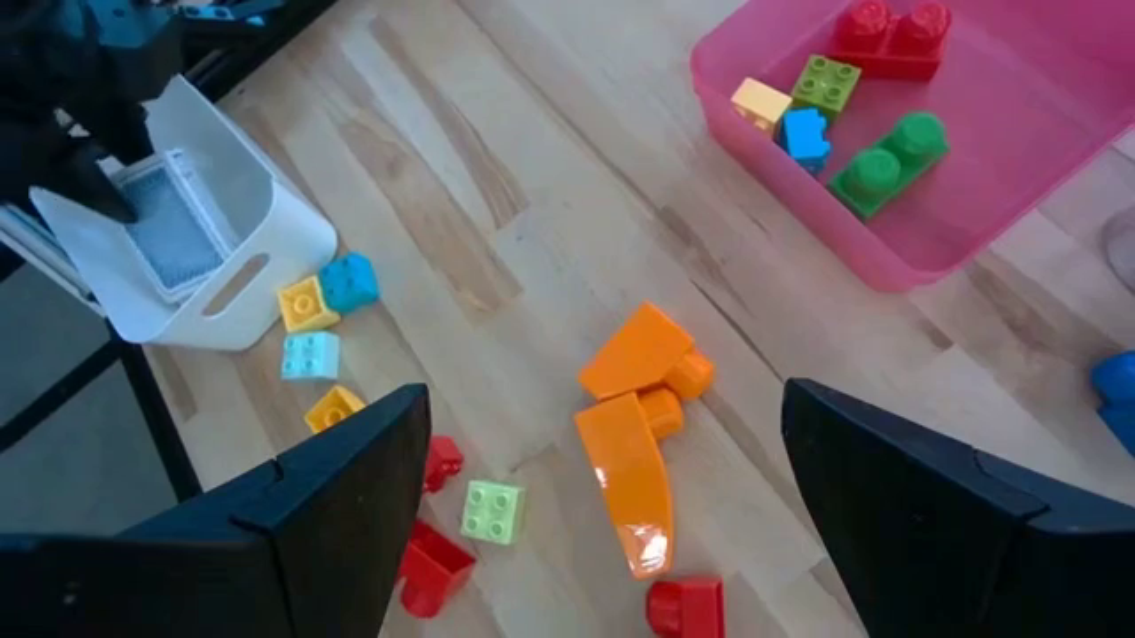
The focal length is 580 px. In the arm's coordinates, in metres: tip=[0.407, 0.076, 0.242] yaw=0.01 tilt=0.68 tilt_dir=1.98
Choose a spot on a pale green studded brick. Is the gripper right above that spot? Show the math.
Pale green studded brick: at (493, 498)
Where the gripper would land: (711, 455)
Error right in the image ≈ -0.125 m
Error up in the image ≈ -0.025 m
Image right, in the arm's axes = (cos(yaw), sin(yaw)) = (cos(0.01), sin(0.01)) = (1.000, 0.010)
Image up, in the arm's axes = (-sin(yaw), cos(yaw)) = (-0.010, 1.000)
Move = error right · image right + error up · image up = -0.125 · (1.000, 0.010) + (-0.025) · (-0.010, 1.000) = (-0.125, -0.026) m
Goal = tip + move = (0.407, 0.076) + (-0.125, -0.026) = (0.282, 0.050) m
Distance to move = √((-0.125)² + (-0.026)²) = 0.128 m
Lined up (within 0.02 m)? 0.128 ≥ 0.02, so no
